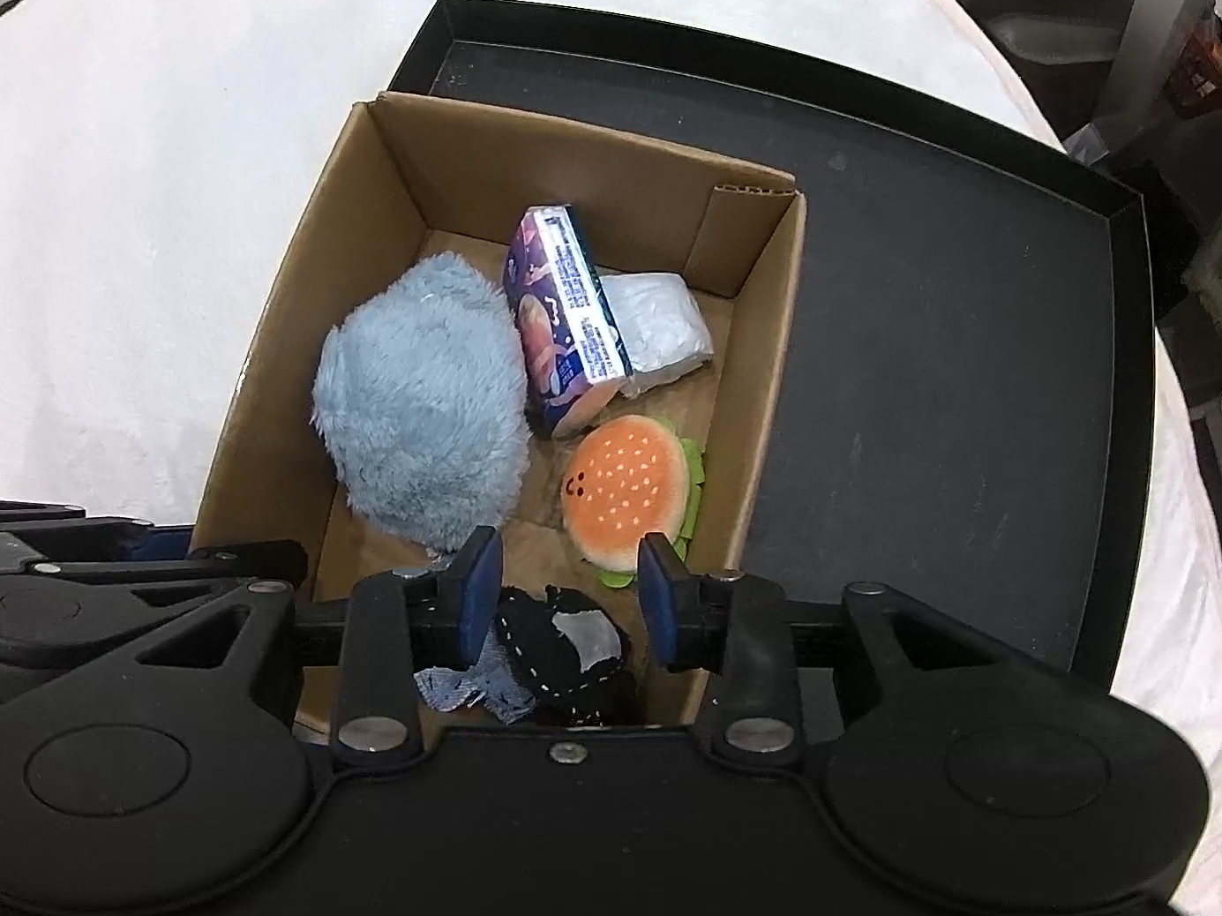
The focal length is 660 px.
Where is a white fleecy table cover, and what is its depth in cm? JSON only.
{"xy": [153, 156], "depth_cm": 32.8}
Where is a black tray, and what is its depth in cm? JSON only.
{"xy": [947, 297], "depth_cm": 27.9}
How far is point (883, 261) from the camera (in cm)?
28.4
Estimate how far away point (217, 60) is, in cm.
34.6
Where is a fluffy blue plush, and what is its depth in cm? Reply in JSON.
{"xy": [423, 405], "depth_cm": 19.4}
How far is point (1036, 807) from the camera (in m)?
0.037
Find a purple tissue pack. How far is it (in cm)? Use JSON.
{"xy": [565, 326], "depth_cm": 22.0}
